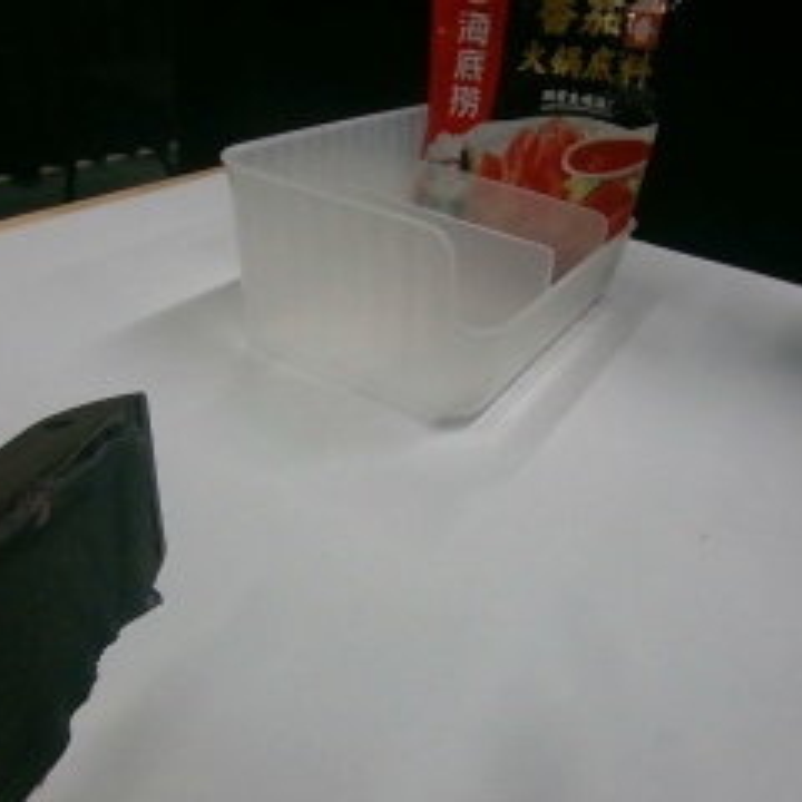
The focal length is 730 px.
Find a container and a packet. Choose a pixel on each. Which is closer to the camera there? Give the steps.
Container: at (402, 299), depth: about 29.3 cm
Packet: at (543, 101), depth: about 41.5 cm
Comparison: 29.3 < 41.5
Closer to the camera: container
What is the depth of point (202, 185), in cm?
55.0
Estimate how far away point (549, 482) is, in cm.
30.3
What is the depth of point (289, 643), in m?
0.221
